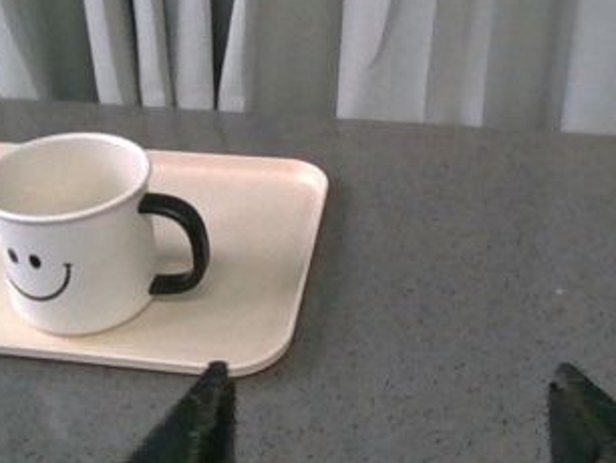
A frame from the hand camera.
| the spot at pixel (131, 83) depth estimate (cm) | 73 |
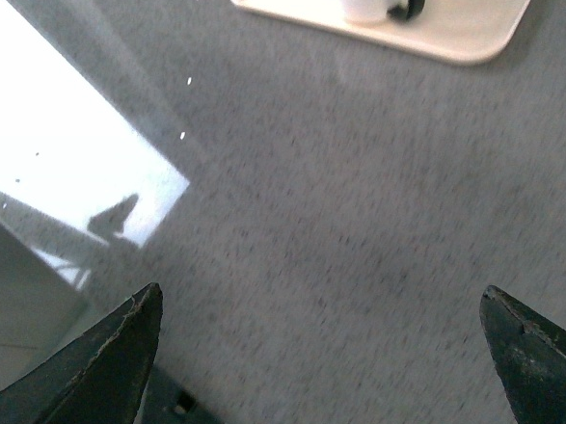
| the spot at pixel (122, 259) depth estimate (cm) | 33 |
